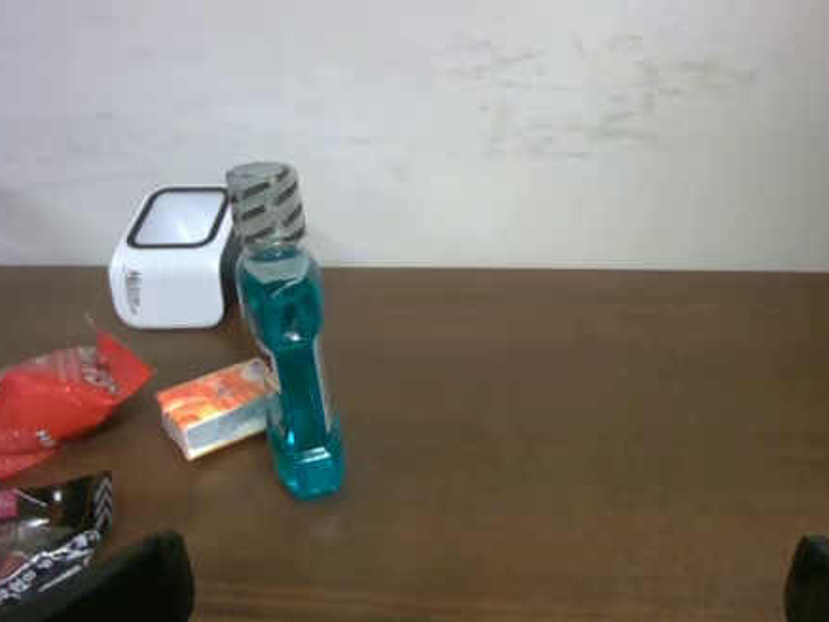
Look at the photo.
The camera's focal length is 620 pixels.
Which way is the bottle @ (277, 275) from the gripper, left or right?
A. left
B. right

A

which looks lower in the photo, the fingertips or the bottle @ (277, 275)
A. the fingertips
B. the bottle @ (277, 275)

A

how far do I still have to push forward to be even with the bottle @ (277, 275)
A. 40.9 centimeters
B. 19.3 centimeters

B

